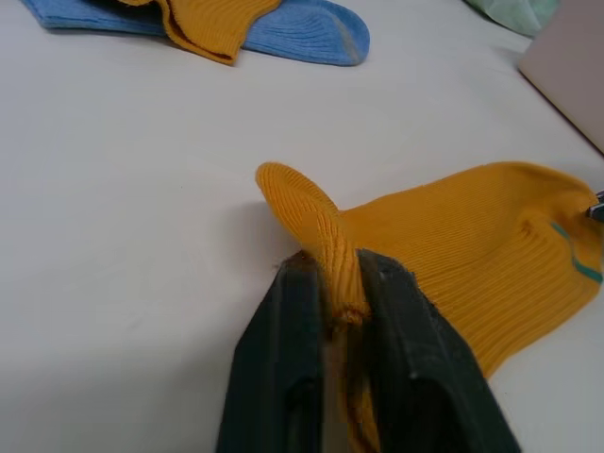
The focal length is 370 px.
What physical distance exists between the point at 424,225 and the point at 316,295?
0.093m

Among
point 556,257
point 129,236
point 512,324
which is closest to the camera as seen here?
point 129,236

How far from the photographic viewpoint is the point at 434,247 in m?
0.140

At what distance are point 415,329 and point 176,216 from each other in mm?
87

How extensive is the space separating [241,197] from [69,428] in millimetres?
84

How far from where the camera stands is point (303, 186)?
0.117 meters

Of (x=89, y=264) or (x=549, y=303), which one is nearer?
(x=89, y=264)

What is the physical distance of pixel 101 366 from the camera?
0.288ft

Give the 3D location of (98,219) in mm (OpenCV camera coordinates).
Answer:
(-61, -2, 112)

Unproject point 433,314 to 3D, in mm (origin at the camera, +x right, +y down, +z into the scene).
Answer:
(24, 16, 68)

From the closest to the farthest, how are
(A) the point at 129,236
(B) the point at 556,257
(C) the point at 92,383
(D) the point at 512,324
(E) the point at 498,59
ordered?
(C) the point at 92,383, (A) the point at 129,236, (D) the point at 512,324, (B) the point at 556,257, (E) the point at 498,59

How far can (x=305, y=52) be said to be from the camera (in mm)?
230

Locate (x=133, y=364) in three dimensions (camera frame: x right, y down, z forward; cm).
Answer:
(-4.1, 3.4, 9.1)

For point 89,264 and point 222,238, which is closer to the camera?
point 89,264

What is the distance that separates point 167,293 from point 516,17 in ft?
1.920

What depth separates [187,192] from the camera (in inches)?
5.14

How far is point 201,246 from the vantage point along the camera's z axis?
119 mm

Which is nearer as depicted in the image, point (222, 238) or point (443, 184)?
point (222, 238)

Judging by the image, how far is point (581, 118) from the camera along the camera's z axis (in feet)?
1.071

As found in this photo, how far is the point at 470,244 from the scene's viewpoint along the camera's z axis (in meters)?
0.149

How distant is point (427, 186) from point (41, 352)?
153 millimetres

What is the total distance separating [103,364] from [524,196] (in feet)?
0.644

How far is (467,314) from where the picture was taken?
130mm
